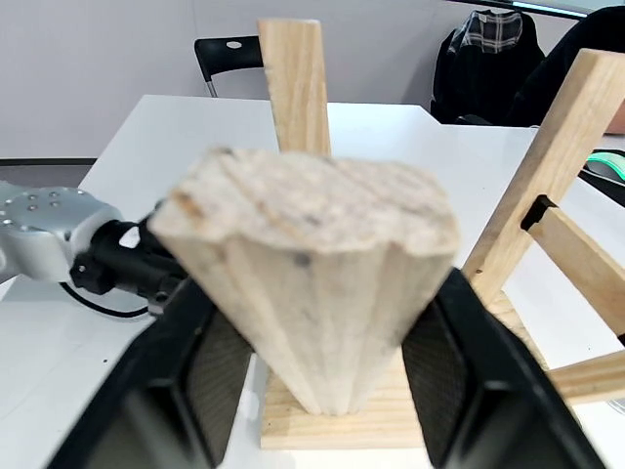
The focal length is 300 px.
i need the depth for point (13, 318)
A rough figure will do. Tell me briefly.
About 0.26 m from the camera.
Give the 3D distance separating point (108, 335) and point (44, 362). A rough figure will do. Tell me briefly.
roughly 0.05 m
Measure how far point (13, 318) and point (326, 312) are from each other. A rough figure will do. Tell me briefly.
Straight line: 0.34 m.
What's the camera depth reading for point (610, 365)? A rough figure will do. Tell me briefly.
Depth: 0.14 m.
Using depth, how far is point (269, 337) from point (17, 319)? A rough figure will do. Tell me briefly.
0.32 m or so.
